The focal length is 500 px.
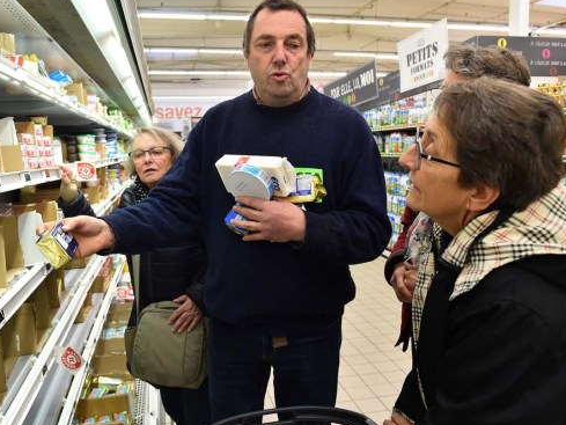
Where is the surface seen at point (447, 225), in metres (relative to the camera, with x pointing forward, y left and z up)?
(1.22, -0.40, -0.03)

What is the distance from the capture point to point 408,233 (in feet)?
7.14

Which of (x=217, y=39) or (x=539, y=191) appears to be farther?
(x=217, y=39)

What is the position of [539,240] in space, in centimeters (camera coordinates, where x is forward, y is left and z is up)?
(99, -50, -5)

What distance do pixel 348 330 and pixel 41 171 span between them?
12.3 feet

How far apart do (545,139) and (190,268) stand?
151 centimetres

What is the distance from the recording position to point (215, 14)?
10937mm

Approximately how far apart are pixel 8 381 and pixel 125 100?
5.47m

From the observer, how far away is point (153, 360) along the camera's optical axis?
2087 millimetres

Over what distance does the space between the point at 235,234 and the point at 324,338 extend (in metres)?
0.47

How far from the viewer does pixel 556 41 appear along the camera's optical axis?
18.8 feet

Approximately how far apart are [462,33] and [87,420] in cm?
1548

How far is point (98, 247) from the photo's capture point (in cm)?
154

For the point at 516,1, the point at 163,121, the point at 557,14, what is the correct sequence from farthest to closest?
the point at 163,121 > the point at 557,14 > the point at 516,1

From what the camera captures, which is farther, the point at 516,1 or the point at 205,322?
the point at 516,1

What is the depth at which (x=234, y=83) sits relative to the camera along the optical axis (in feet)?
68.2

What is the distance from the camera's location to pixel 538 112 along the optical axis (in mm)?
1030

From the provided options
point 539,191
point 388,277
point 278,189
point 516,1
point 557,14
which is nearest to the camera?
point 539,191

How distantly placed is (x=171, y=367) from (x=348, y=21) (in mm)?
10631

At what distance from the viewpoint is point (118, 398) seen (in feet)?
8.90

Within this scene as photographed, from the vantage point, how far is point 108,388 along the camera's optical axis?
2.98m

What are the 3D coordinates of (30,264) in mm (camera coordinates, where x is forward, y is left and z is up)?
(1694, 857, -177)

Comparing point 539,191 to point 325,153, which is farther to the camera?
point 325,153
